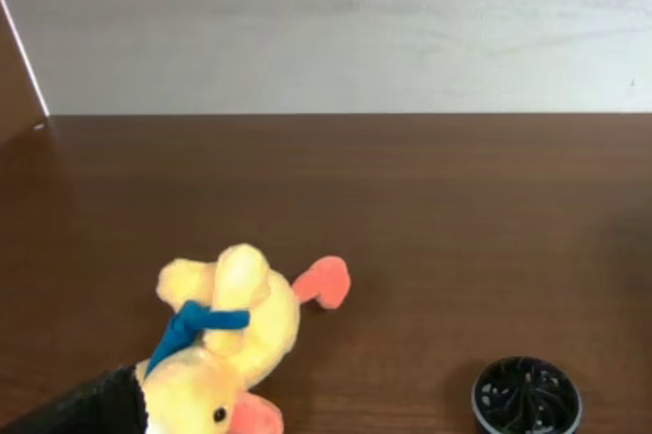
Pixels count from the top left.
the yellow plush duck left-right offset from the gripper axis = Left 89 mm.
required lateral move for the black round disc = Right.
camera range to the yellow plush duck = 269 mm.
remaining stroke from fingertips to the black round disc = 124 mm.
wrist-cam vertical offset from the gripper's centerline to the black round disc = Down 131 mm.
